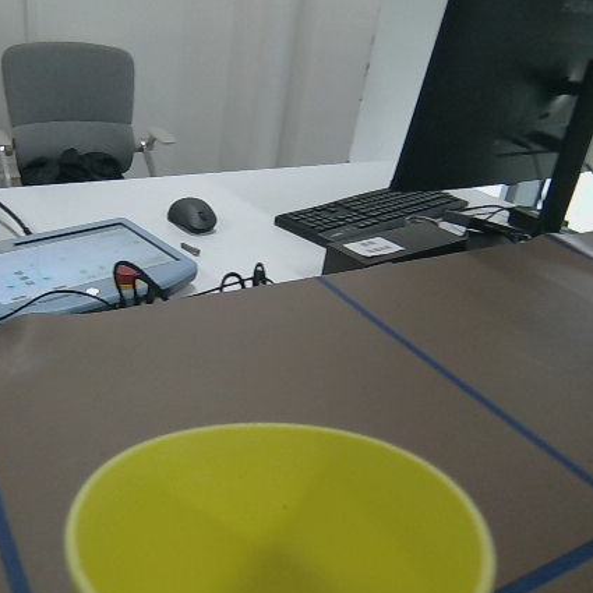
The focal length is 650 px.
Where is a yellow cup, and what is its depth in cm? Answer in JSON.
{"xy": [246, 533], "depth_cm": 14.2}
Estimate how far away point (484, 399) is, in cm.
55.8
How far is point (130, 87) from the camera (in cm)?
220.3
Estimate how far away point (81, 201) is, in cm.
117.6
